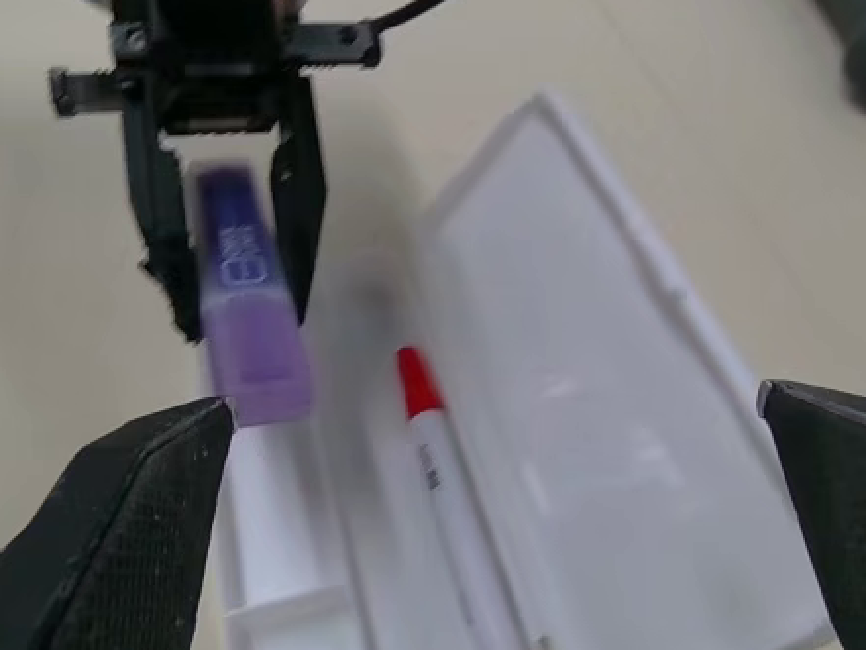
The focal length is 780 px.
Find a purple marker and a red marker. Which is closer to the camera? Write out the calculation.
Purple marker: pixel (260, 364), depth ≈ 20.7 cm
Red marker: pixel (482, 594), depth ≈ 23.5 cm
Depths: 20.7 < 23.5
Closer to the camera: purple marker
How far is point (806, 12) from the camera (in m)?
0.475
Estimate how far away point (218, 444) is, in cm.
9.7
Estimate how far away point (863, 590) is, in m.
0.079
